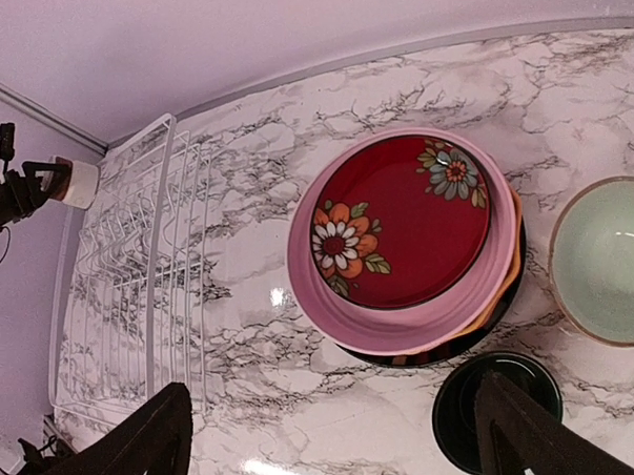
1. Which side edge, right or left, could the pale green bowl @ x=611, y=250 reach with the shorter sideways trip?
right
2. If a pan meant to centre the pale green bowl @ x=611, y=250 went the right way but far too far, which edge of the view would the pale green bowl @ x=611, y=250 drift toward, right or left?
left
